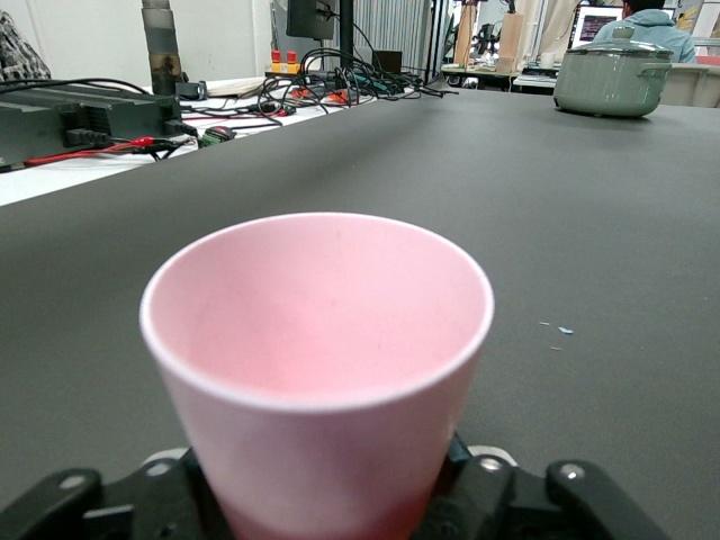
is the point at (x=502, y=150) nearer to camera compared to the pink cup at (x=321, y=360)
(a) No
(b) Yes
(a) No

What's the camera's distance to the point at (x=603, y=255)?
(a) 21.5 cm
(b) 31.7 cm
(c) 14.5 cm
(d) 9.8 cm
(b) 31.7 cm

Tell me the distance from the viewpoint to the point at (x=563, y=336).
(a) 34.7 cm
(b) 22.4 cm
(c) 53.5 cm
(b) 22.4 cm

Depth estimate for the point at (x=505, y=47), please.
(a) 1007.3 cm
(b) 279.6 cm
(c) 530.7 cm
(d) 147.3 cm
(b) 279.6 cm

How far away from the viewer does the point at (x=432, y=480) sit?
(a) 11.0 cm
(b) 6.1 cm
(a) 11.0 cm

